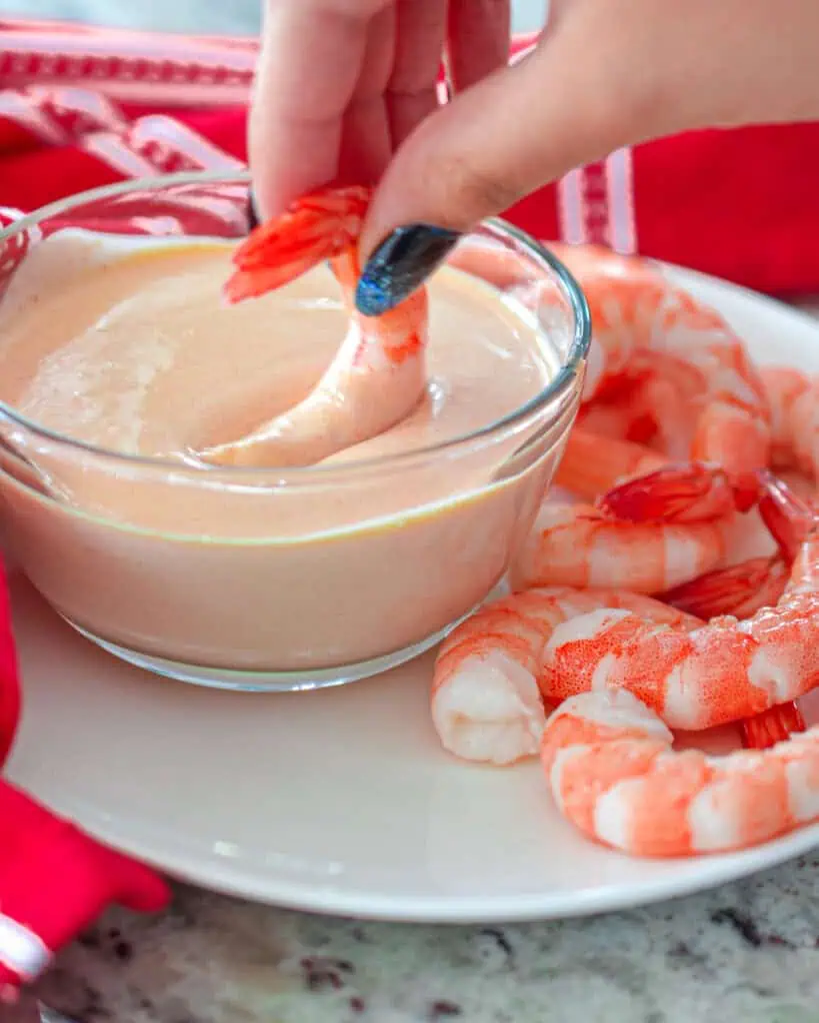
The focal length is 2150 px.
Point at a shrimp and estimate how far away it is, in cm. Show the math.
Pixel: (362, 353)
Edges: (321, 189), (336, 452)
Size in pixels = √((336 - 321)² + (452 - 189)²) = 263 px
Real size ≈ 4.2 cm
Depth = focal length × real size / size in pixels = 2150 × 4.2 / 263 = 34.3 cm
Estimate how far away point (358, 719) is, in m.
0.335
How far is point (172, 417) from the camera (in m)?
0.346
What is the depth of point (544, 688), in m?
0.328
